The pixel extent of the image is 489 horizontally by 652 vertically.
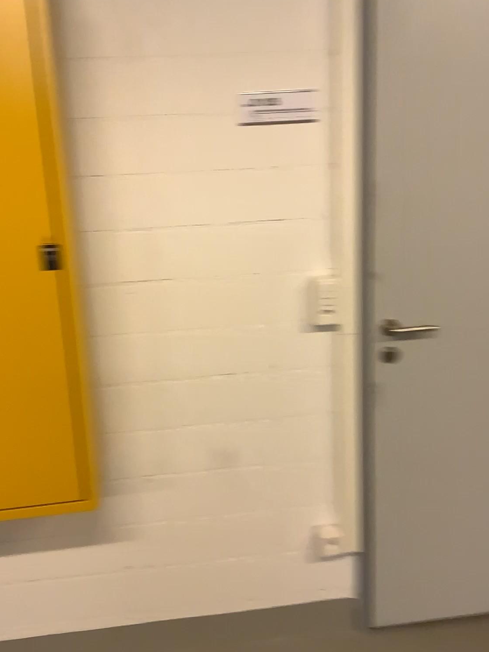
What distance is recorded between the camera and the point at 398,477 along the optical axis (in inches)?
89.5

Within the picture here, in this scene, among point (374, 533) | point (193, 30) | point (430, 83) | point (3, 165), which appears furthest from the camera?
point (374, 533)

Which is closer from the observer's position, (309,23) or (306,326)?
(309,23)

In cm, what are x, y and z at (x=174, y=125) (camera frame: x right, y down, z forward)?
(-19, -55, 188)

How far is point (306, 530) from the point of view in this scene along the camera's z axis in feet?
7.43

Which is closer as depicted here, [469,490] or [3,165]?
[3,165]

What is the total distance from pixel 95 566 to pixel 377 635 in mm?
931

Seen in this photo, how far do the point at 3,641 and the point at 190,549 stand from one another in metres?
0.64

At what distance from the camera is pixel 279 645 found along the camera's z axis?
7.43 ft

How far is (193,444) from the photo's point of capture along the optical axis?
213 centimetres

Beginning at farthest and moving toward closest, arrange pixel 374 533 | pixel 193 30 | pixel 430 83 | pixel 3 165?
pixel 374 533 > pixel 430 83 > pixel 193 30 > pixel 3 165

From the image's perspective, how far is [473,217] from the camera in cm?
210

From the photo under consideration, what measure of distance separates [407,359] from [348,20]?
1001 millimetres

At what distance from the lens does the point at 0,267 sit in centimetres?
159

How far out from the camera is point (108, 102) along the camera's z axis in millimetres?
1838

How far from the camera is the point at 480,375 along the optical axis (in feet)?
7.34

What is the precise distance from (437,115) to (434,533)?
1.33 metres

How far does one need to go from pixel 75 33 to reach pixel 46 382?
90 centimetres

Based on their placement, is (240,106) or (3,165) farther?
(240,106)

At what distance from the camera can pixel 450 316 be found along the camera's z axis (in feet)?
7.11

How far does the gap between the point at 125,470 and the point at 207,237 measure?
0.74 meters

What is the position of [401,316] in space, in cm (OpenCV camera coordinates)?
(47, -3, 214)

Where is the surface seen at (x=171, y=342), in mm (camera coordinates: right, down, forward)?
(-214, 49, 2038)
